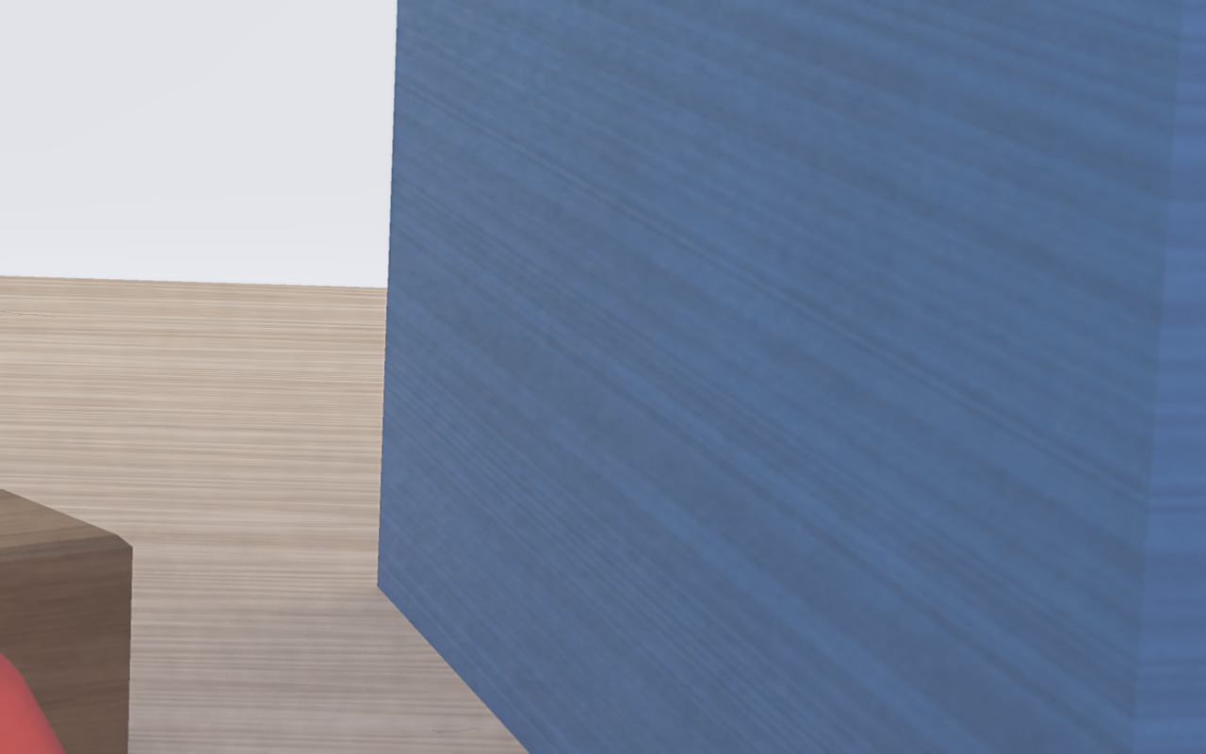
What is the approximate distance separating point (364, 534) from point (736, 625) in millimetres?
224

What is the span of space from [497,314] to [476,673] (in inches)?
2.04

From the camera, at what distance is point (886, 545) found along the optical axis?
17.22 inches

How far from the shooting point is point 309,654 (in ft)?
2.05

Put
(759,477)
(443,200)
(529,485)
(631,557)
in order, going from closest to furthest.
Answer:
(759,477) → (631,557) → (529,485) → (443,200)

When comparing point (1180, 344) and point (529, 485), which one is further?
point (529, 485)

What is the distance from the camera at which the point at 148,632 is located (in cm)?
63.4

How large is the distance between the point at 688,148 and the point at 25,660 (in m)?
0.11

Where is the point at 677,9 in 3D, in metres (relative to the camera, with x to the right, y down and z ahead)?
(0.009, -0.043, 0.508)

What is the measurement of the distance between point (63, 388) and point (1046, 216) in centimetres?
44.6

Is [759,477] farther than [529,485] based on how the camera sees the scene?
No

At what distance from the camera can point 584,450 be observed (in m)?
0.55

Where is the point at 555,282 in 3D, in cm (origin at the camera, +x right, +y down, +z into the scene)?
(-0.6, -1.2, 56.3)

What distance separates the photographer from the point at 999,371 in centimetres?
40.6

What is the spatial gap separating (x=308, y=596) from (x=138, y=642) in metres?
0.04

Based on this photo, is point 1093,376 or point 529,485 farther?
point 529,485

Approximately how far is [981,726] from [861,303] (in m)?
0.05

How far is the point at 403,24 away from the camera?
64.9 centimetres

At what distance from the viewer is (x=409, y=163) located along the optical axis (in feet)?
2.12

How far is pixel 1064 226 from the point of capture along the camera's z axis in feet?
1.28

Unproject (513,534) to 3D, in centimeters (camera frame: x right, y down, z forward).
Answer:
(-1.2, 2.1, 58.6)

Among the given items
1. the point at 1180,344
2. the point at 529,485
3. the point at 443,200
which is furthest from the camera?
the point at 443,200

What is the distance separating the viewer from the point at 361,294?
936 mm
